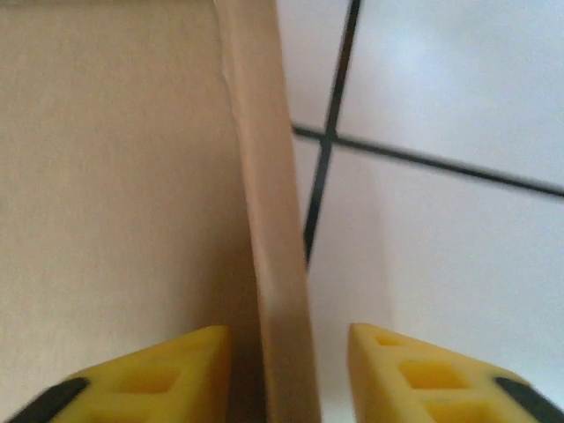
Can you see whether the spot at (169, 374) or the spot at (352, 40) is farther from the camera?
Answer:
The spot at (352, 40) is farther.
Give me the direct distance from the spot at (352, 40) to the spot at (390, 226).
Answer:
~6.0cm
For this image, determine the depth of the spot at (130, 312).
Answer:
It's 10.0cm away.
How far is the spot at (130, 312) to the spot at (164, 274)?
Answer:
Around 1.4cm, point to point.
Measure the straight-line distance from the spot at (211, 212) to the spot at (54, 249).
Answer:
roughly 4.6cm
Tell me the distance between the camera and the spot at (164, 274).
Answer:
It's about 10.1cm away.
